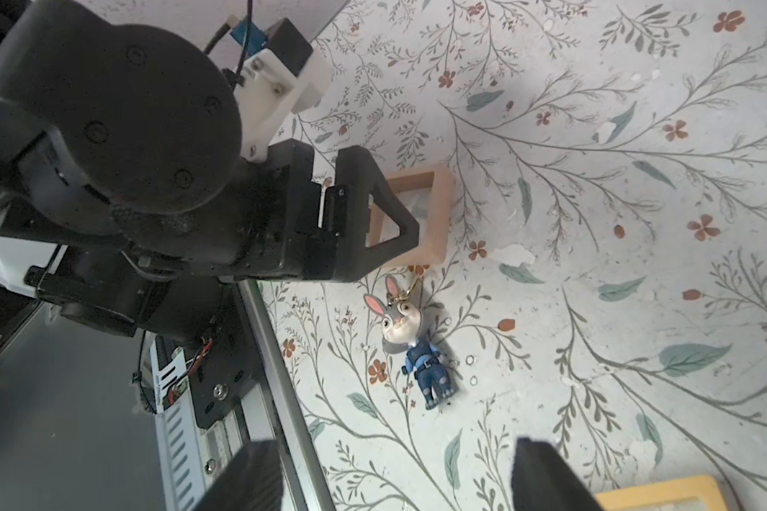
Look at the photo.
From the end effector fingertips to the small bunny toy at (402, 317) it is 0.212 metres.
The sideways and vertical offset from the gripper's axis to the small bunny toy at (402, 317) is 0.003 metres right and 0.113 metres down.
